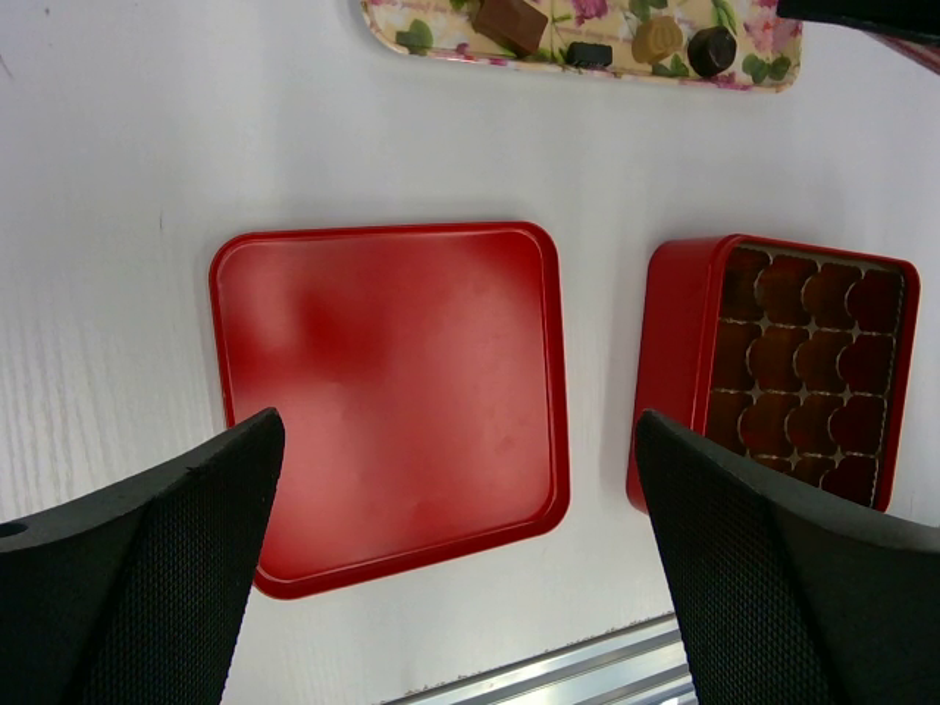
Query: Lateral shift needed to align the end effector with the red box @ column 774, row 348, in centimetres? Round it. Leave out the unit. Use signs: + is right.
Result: +19
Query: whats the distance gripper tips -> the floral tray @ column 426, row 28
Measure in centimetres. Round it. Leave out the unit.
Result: 24
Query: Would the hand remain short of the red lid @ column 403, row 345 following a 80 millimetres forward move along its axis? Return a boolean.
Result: True
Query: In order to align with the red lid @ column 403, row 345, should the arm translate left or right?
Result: left
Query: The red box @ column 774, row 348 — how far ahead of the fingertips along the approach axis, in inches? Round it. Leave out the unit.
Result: 6
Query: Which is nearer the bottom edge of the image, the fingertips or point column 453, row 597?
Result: Point column 453, row 597
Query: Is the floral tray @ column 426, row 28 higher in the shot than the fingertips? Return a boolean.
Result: True
